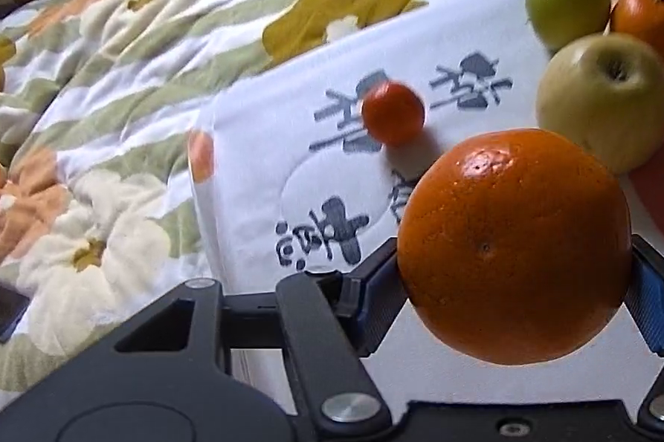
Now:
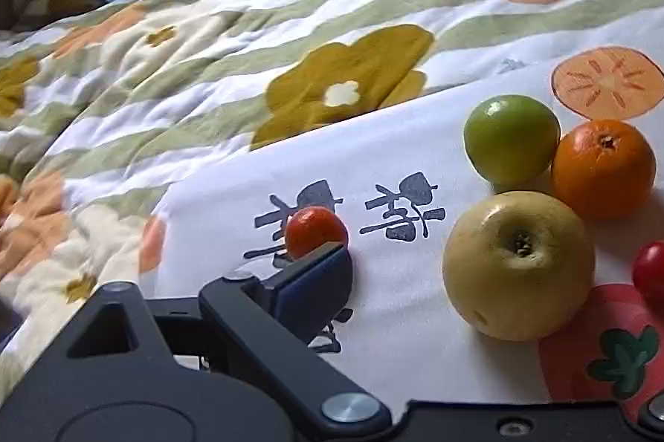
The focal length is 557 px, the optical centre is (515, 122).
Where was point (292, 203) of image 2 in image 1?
[351, 93]
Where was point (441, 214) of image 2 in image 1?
[508, 83]
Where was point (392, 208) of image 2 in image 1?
[458, 83]
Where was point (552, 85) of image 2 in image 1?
out of view
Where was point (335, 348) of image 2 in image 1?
hidden
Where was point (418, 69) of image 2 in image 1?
out of view
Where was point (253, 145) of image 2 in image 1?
hidden
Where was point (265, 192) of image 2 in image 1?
[319, 89]
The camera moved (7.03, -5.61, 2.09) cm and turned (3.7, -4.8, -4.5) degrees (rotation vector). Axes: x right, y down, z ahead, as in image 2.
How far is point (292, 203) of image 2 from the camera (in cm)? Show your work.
In image 1: (351, 93)
Lens distortion: too large to triangulate
Estimated depth ≈ 34.5 cm
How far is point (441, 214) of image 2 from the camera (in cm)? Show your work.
In image 1: (508, 83)
Lens distortion: small
Without the rotation = (508, 83) rotated by (-3.7, 4.8, 4.5) degrees = (556, 120)
Parallax in x = 556 - 441 = 115 px
Pixels from centre = 556 - 515 = 41 px
Depth = (focal length × move right - pixels from centre × move ahead) / parallax = (557 × 7.03 - 41 × 2.09) / 115 = (3915.71 - 85.69) / 115 = 3830.02 / 115 = 33.3 cm
